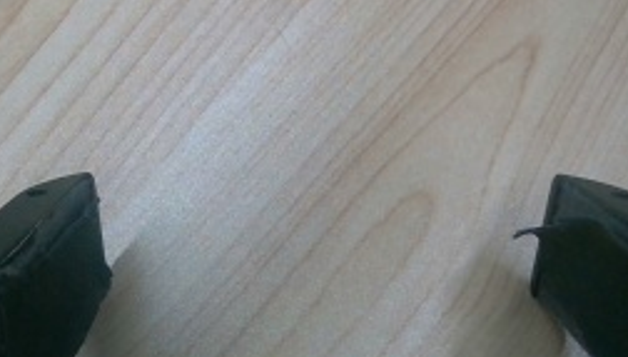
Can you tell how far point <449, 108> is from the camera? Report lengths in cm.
12.1 centimeters.
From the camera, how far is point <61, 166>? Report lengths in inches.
4.3 inches.
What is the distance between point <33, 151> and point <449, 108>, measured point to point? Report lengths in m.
0.089 meters.
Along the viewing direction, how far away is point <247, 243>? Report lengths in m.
0.103 meters.
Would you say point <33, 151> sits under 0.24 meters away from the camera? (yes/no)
Yes.
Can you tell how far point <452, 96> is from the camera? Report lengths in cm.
12.2 centimeters.
